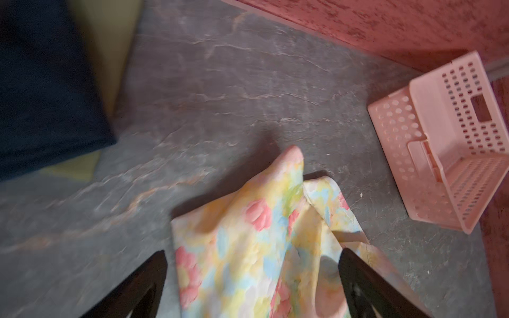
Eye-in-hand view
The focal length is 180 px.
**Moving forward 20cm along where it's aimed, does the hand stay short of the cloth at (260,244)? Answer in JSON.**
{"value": false}

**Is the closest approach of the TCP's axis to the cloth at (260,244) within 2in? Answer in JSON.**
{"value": false}

